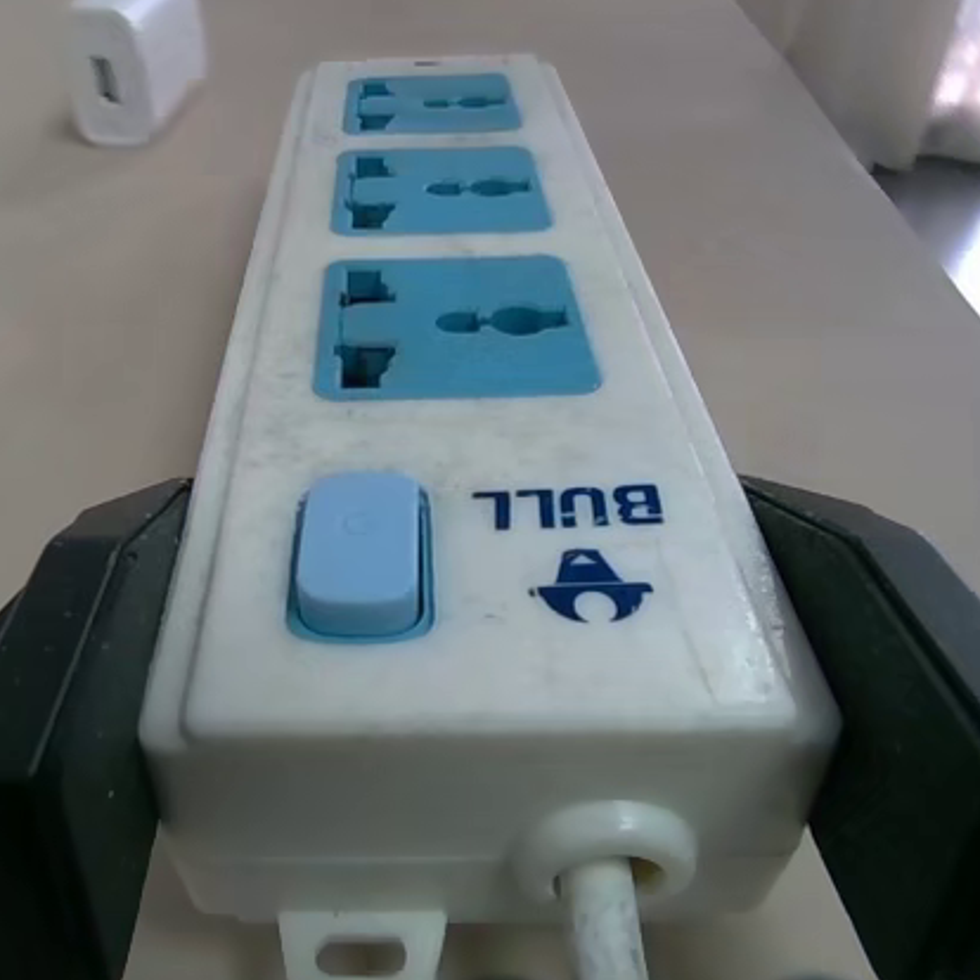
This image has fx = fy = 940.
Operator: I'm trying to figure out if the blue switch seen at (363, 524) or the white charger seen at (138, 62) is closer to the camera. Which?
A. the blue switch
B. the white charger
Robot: A
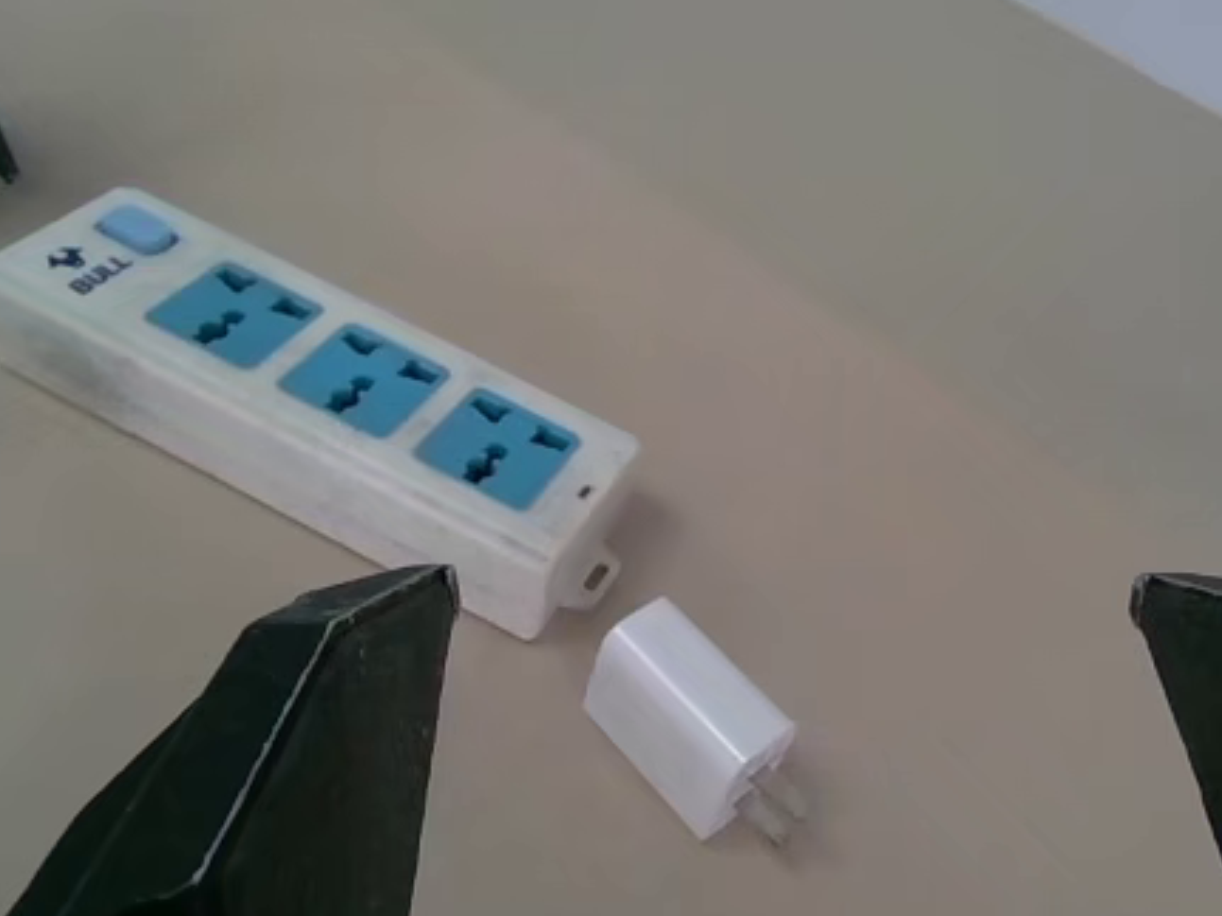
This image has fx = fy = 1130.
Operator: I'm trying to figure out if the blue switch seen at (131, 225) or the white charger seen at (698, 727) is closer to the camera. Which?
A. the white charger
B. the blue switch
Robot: A
